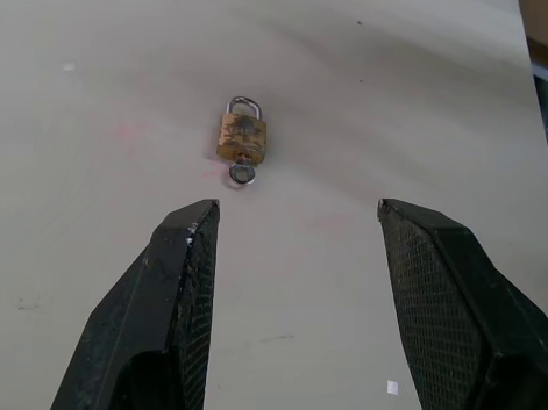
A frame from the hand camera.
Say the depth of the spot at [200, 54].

10.0 in

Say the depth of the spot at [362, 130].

10.1 in

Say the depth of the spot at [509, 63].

14.4 in

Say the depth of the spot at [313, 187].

8.6 in

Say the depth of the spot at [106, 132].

8.0 in

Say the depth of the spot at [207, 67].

9.8 in

